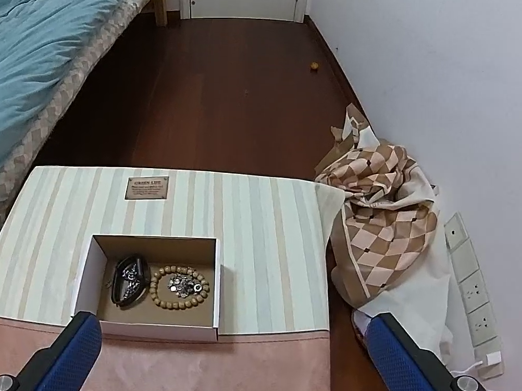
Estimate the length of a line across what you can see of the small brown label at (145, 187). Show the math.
True span ≈ 7.5 cm
Opposite edges: (126, 187), (168, 187)
Span in pixels = 168 − 126 = 42 px
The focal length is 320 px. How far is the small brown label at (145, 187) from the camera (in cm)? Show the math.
Depth = focal length × true span / span in pixels = 320 × 7.5 / 42 = 57.1 cm
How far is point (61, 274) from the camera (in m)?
0.444
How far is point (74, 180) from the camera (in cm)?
55.0
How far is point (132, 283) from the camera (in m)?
0.433
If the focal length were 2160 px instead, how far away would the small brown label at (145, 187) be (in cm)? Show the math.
Depth = focal length × true span / span in pixels = 2160 × 7.5 / 42 = 385.7 cm
